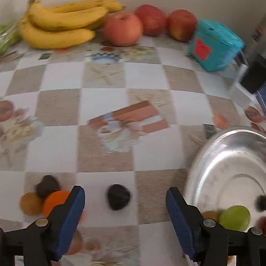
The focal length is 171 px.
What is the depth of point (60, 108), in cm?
21.9
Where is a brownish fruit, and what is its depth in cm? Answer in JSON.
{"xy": [31, 203], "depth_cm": 14.9}
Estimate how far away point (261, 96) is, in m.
0.284
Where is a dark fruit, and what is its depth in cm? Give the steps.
Pixel: (119, 196)
Endpoints: (116, 183), (121, 209)
Apparent size = √((121 - 116)² + (209 - 183)²) = 26 px
True size ≈ 2.7 cm
Depth = focal length · true size / apparent size = 171 · 2.7 / 26 = 17.8 cm
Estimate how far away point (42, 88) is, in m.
0.230
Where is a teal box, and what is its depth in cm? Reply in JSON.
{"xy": [215, 44], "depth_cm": 23.0}
